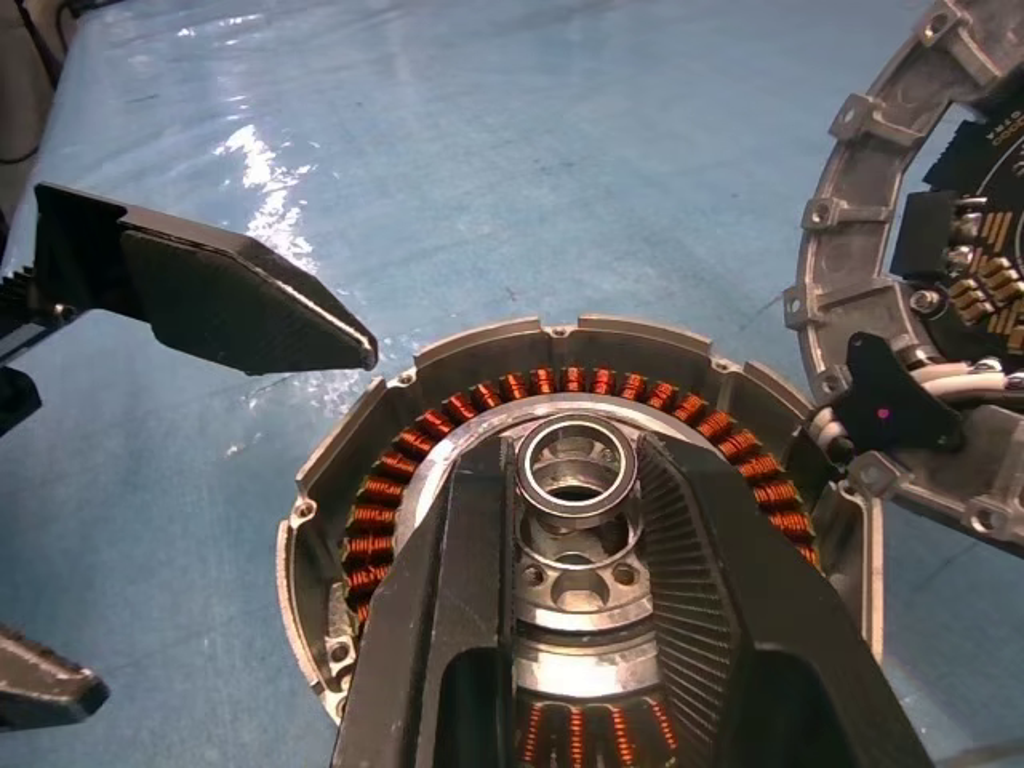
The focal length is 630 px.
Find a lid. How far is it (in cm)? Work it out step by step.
Location: (912, 340)
Endpoints: (904, 45), (904, 503)
Span in the image = 503 - 45 = 458 px
True span ≈ 7.4 cm
Distance = focal length × true span / span in the image = 630 × 7.4 / 458 = 10.2 cm
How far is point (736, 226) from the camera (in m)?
0.219
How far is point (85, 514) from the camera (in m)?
0.150
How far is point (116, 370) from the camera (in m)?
0.189
